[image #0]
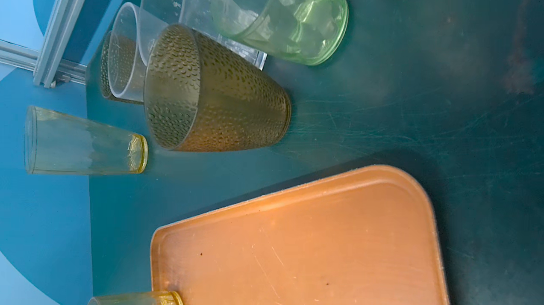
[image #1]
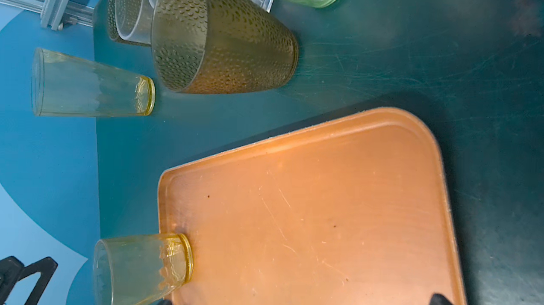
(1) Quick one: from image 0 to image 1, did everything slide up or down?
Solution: Up
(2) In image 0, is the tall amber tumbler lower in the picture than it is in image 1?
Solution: Yes
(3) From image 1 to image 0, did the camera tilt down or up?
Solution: Up
